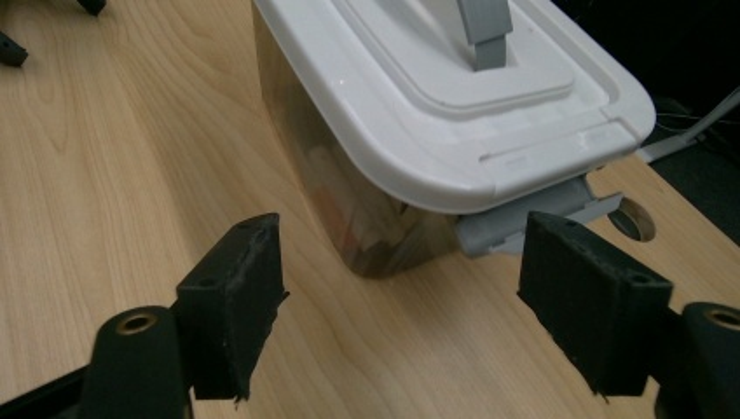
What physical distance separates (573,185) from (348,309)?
14.4cm

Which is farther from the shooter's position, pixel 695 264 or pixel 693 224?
pixel 693 224

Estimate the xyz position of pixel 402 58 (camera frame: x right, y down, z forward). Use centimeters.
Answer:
(1.4, -6.4, 16.1)

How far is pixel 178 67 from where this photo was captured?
31.6 cm

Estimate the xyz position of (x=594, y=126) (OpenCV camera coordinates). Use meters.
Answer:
(0.099, -0.037, 0.166)

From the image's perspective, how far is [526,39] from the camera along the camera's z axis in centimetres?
18.9

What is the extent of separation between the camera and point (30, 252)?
213 millimetres

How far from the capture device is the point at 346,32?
16.8cm

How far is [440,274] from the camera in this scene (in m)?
0.264

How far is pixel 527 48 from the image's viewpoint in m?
0.185

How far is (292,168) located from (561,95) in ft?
0.605

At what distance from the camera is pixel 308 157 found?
0.841 feet

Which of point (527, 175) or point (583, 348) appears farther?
point (527, 175)

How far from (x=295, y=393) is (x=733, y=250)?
0.408m

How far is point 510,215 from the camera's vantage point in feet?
0.532

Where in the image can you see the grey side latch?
(520,220)

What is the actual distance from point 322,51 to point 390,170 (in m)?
0.063
